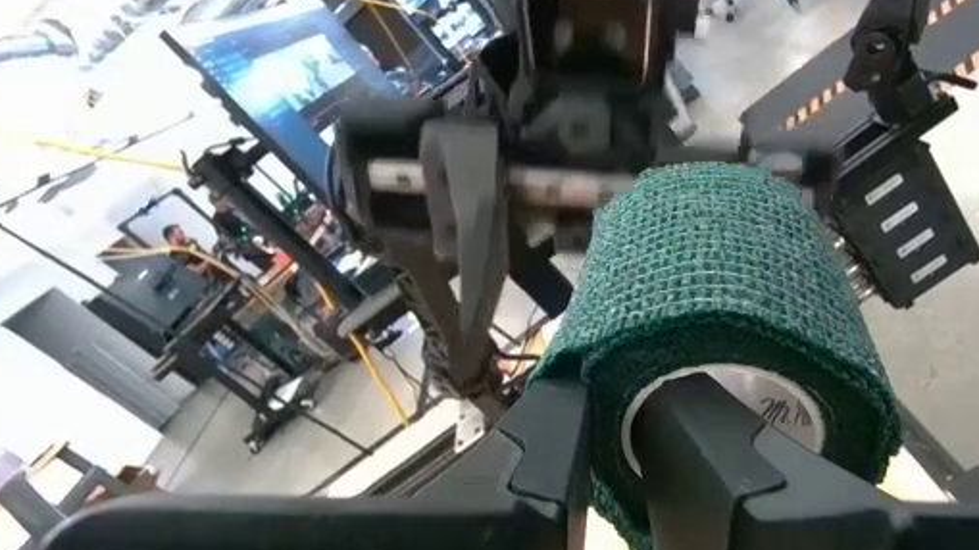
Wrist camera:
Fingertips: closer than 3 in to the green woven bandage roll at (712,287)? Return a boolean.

true

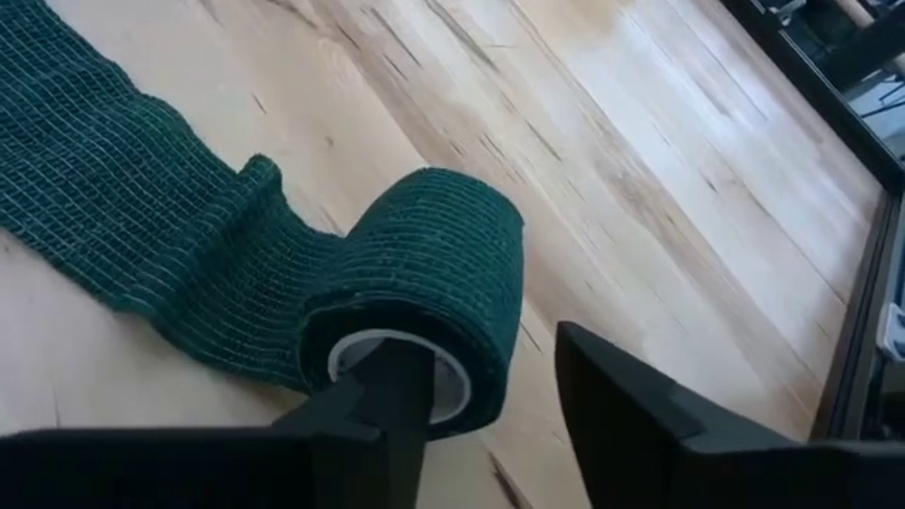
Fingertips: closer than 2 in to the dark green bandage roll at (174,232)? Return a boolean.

false

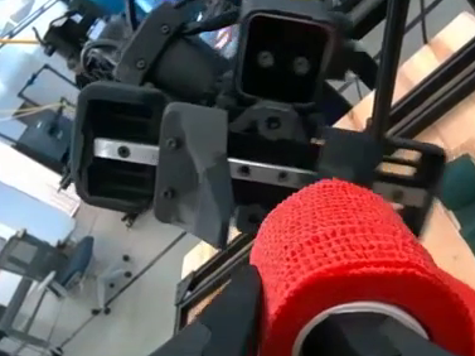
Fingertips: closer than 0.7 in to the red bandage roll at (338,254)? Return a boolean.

false

